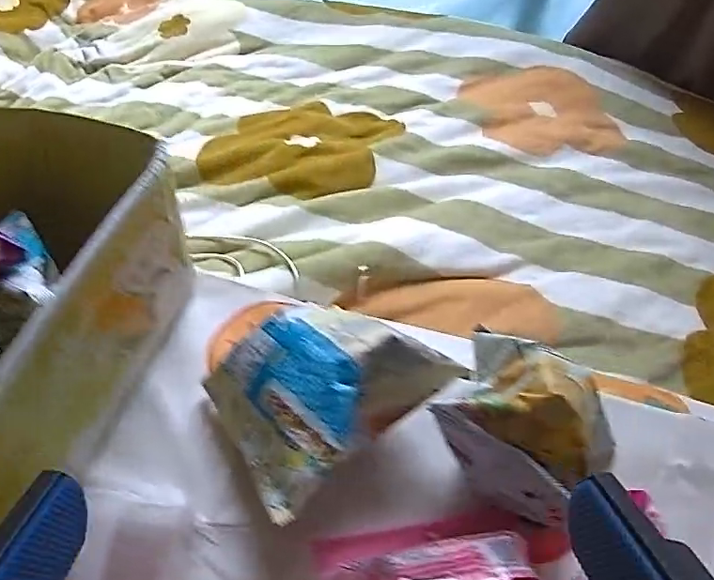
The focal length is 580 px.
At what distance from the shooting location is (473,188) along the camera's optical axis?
0.881 m

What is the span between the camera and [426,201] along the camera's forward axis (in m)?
0.848

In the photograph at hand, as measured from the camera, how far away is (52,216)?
0.444m

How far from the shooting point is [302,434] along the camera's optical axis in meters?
0.305

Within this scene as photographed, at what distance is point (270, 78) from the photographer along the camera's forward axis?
108.0cm

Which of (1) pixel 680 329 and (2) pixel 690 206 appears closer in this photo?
(1) pixel 680 329

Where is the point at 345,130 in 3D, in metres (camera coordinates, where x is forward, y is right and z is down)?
(0.957, -0.018, -0.271)

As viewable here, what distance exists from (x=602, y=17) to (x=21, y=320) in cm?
140.1

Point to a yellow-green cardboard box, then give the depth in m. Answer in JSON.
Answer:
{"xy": [57, 390], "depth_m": 0.281}

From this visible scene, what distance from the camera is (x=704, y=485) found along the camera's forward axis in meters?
0.356

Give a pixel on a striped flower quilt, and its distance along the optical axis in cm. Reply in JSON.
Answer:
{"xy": [414, 146], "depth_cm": 93.4}

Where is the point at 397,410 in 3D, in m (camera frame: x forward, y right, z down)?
(0.350, 0.026, 0.074)

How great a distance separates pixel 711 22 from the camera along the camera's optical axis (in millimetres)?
1115

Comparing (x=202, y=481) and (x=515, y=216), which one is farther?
(x=515, y=216)

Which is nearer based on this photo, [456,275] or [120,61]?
[456,275]

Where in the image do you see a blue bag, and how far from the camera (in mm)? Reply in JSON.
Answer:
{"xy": [311, 400], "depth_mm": 313}

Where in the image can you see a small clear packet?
(123, 578)

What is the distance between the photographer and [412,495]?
0.352 meters

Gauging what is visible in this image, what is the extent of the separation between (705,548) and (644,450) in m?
0.091

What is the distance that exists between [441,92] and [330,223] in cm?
42.8

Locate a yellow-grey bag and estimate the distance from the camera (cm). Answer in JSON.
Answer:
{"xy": [536, 419], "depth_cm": 30.6}

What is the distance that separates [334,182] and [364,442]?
1.901 feet
